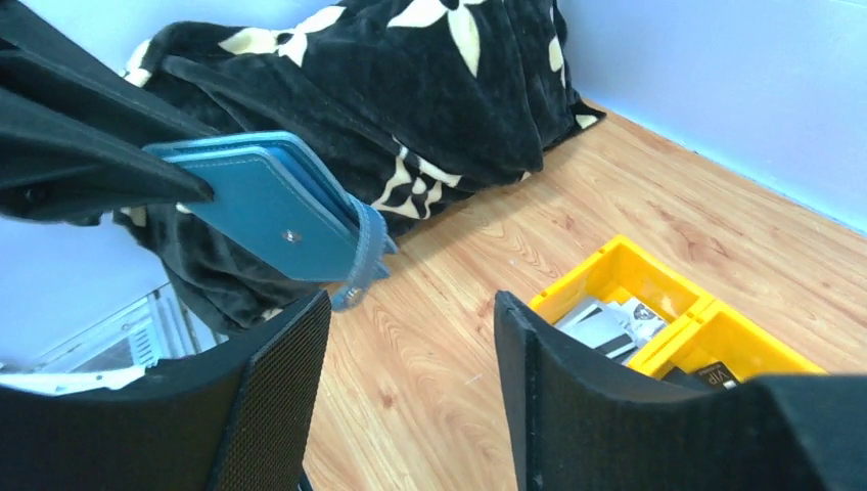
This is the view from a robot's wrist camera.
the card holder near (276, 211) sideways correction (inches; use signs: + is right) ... -2.2
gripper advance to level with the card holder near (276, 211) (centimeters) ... 4.4
